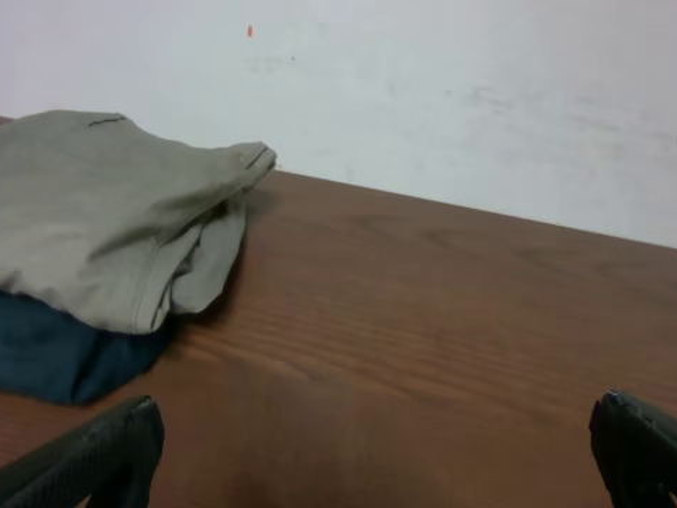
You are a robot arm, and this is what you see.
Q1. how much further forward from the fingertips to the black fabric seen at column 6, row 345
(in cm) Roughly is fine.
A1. Around 14 centimetres

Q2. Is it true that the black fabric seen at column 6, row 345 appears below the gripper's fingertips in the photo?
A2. No

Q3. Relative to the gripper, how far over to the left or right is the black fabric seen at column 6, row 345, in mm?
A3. 217 millimetres left

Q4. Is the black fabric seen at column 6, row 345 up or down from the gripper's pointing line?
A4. Down

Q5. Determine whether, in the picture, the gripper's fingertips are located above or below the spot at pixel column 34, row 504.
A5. Above

